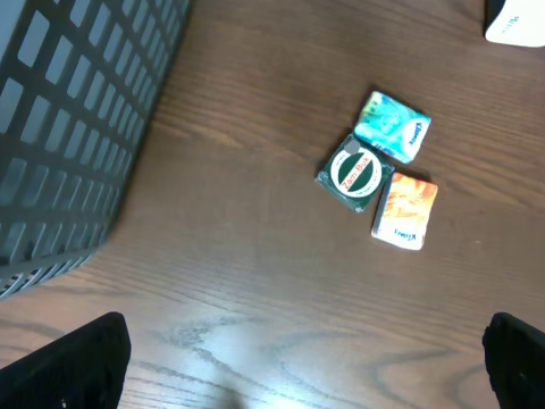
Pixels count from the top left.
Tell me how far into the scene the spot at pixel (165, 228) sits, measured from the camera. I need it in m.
0.417 m
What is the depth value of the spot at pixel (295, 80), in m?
0.431 m
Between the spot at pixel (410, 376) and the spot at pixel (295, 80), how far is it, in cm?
36.4 cm
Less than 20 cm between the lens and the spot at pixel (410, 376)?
no
